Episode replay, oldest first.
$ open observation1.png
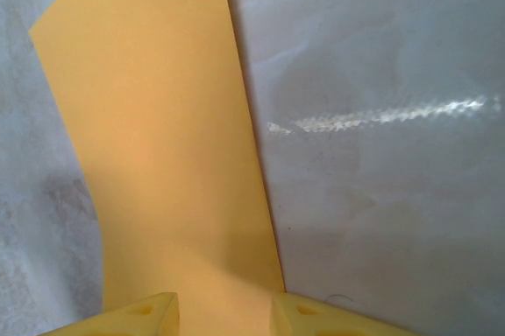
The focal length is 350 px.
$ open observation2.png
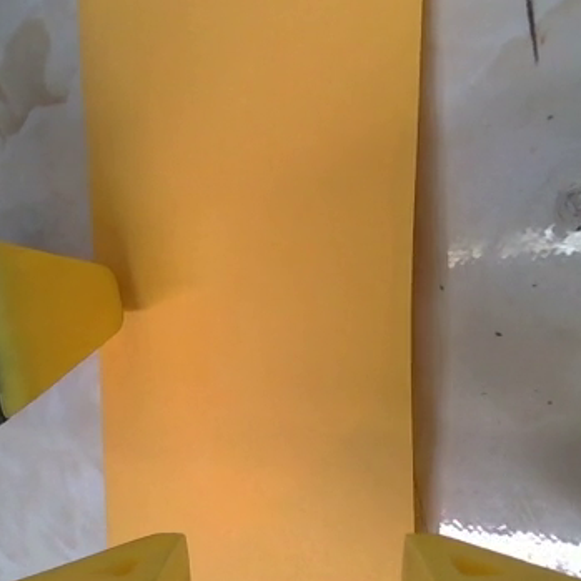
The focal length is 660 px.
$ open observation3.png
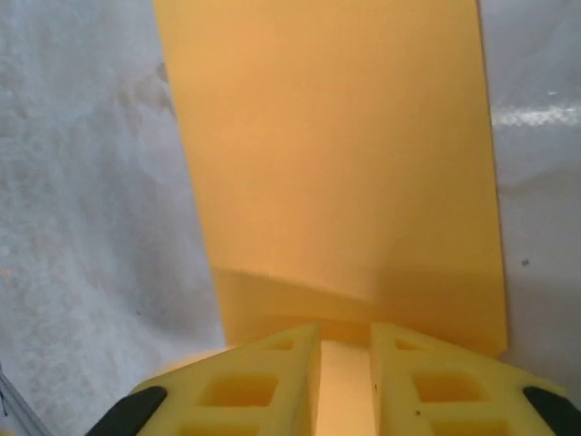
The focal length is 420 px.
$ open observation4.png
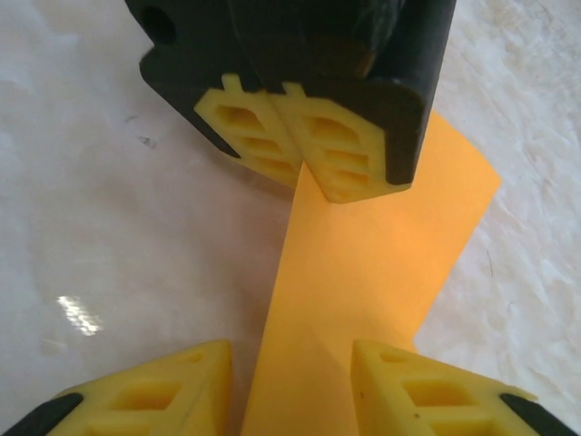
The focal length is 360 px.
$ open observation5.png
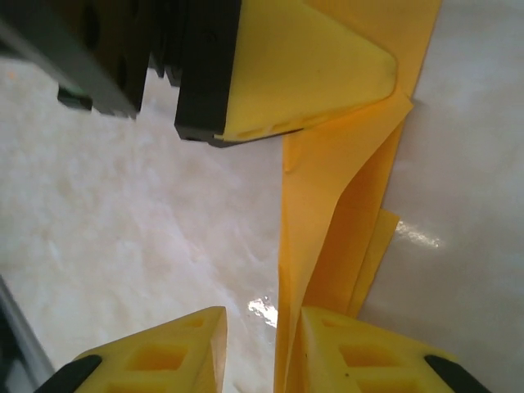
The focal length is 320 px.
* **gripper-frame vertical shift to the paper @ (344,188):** 2.7 centimeters up
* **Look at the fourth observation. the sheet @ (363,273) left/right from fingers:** 2.6 centimeters right
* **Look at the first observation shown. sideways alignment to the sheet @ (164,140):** 1.9 centimeters left
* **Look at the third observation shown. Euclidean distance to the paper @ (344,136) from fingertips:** 4.7 centimeters
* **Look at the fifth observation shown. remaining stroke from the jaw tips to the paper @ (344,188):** 3.5 centimeters
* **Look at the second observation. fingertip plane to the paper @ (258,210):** 6.3 centimeters
